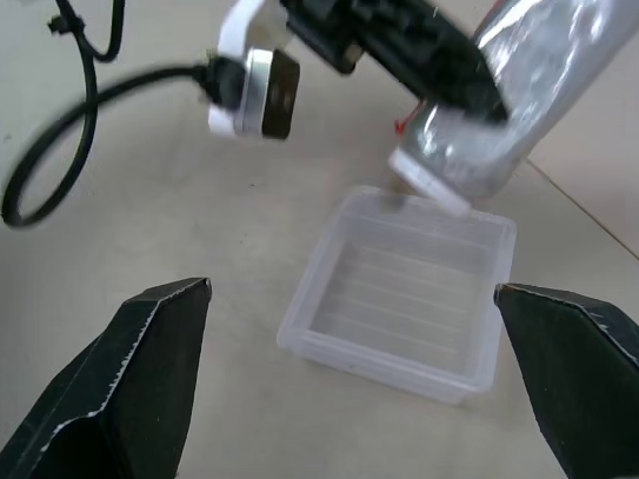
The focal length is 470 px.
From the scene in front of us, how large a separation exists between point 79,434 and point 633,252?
311 millimetres

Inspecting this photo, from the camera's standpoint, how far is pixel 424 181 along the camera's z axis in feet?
0.67

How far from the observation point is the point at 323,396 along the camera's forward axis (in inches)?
8.96

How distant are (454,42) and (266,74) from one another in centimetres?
7.3

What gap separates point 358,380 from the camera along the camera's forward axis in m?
0.23

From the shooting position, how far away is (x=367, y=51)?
7.67 inches

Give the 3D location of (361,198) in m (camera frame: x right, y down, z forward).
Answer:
(0.028, -0.027, 0.308)

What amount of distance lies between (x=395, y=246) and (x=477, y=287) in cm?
5.3

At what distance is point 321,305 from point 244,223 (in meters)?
0.08

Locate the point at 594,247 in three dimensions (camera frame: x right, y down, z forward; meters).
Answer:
(0.166, 0.005, 0.278)

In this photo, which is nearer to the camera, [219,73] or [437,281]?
[219,73]

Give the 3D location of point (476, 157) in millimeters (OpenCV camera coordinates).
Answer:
(65, -34, 193)

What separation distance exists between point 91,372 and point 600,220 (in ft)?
1.02

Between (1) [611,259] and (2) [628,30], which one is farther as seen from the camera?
(1) [611,259]

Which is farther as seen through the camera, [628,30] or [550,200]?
[550,200]

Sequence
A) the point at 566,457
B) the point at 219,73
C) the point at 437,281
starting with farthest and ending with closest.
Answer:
the point at 437,281, the point at 219,73, the point at 566,457

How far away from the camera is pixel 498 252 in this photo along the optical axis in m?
0.27

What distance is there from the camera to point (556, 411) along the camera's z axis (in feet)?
0.26

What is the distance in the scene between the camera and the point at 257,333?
0.25 meters

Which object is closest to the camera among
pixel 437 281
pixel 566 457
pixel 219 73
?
pixel 566 457

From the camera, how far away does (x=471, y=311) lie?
0.840 feet

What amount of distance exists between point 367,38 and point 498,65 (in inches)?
2.10

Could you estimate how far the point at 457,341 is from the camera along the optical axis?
0.24 m
